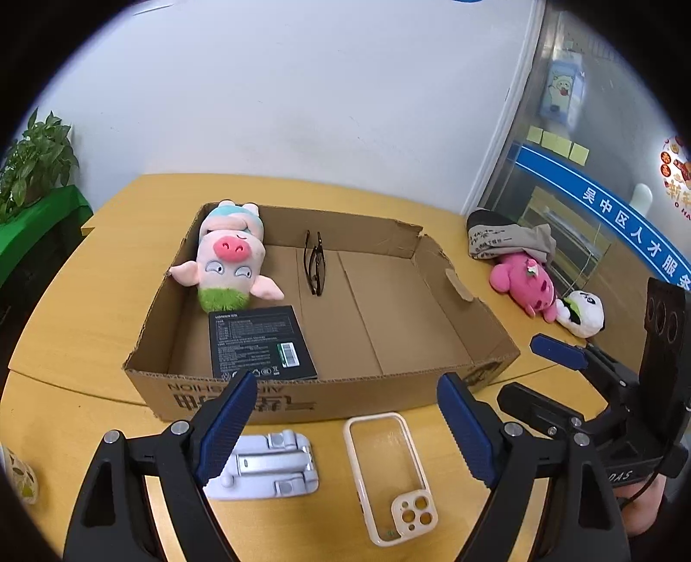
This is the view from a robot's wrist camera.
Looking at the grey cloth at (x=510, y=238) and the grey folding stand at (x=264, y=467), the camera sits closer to the grey folding stand.
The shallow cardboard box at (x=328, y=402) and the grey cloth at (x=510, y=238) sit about 70 cm from each other.
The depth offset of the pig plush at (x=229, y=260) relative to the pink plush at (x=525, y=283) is -26 cm.
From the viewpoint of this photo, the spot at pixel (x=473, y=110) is 75 cm away.
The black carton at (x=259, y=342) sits 26 cm from the camera.
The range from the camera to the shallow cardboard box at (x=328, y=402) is 23 cm.
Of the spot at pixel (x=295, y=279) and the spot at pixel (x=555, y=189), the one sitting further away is the spot at pixel (x=555, y=189).
